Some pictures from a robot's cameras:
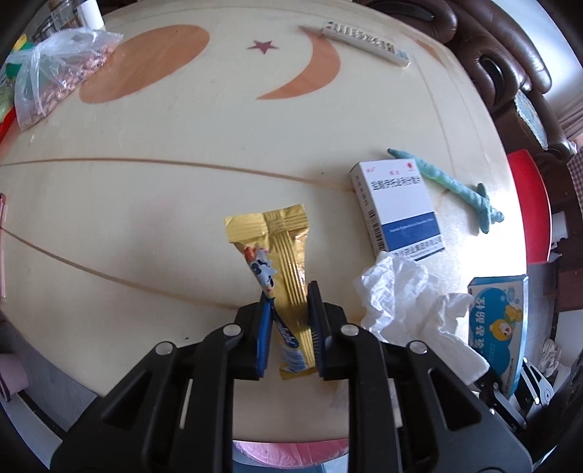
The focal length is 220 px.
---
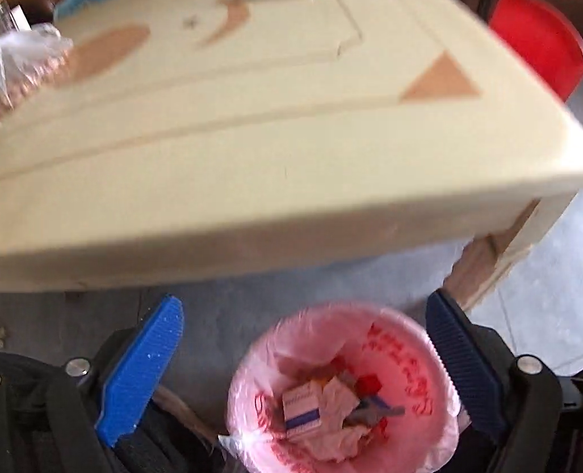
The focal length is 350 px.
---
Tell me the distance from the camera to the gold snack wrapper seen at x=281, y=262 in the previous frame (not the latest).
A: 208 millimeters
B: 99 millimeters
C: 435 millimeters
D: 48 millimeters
B
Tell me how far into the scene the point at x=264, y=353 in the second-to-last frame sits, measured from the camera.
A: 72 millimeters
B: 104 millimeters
A
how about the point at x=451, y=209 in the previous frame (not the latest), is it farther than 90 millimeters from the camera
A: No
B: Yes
B
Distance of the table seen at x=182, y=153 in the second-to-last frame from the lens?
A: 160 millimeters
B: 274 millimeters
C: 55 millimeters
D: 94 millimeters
A
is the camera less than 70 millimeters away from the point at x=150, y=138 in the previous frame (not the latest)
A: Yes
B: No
B
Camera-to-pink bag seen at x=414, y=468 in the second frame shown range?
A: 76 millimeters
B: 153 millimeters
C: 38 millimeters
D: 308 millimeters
D
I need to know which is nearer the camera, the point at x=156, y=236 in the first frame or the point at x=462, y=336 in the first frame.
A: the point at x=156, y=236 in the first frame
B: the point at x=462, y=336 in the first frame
A
